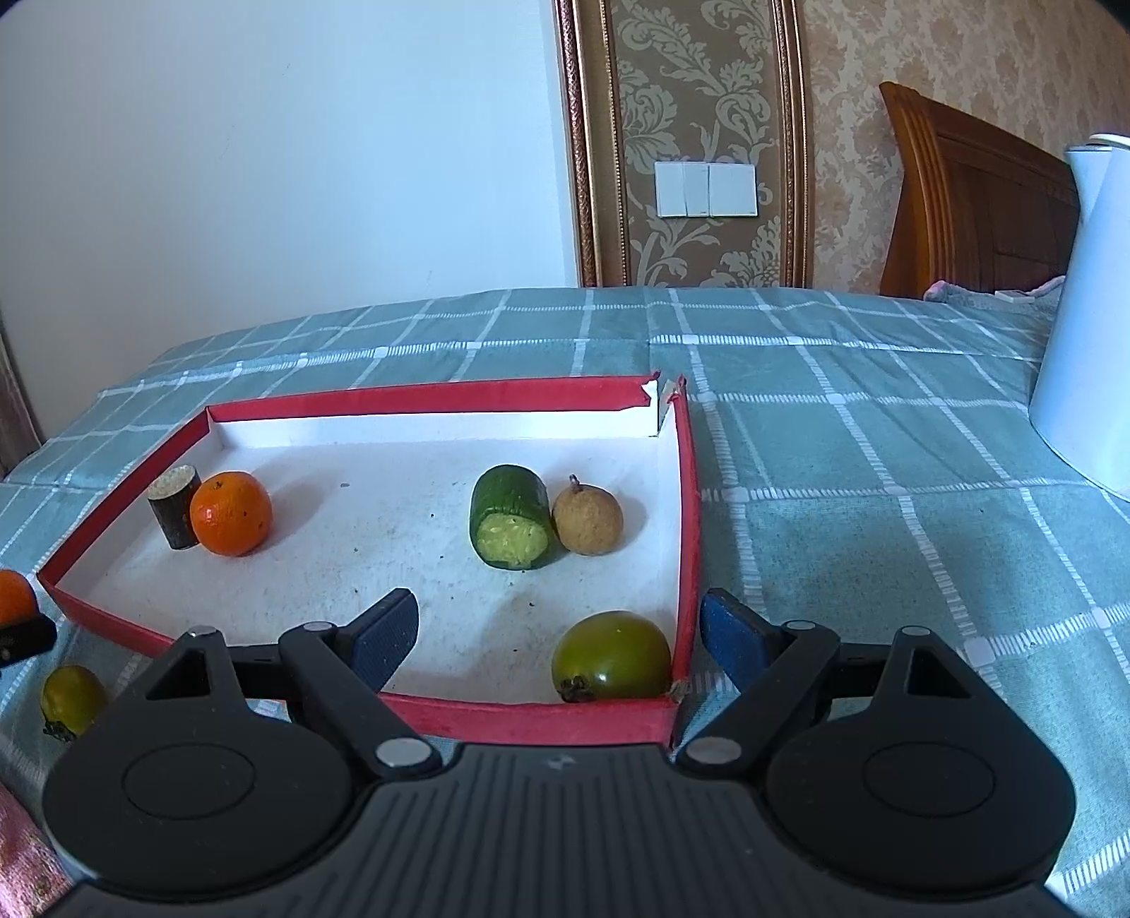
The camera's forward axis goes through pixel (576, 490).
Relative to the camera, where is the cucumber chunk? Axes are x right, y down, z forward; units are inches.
(-0.7, 0.7, 7.9)
